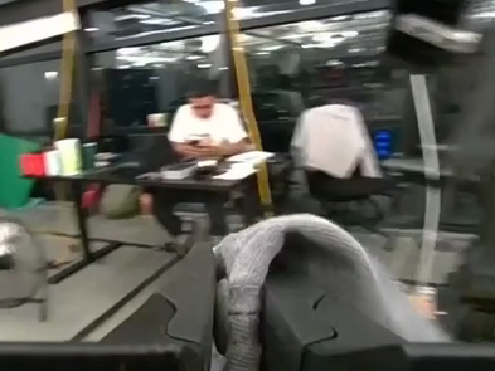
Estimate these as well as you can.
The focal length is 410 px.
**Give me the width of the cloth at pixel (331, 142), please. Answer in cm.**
61.0 centimetres wide.

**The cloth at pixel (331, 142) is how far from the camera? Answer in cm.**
That's 324.8 centimetres.

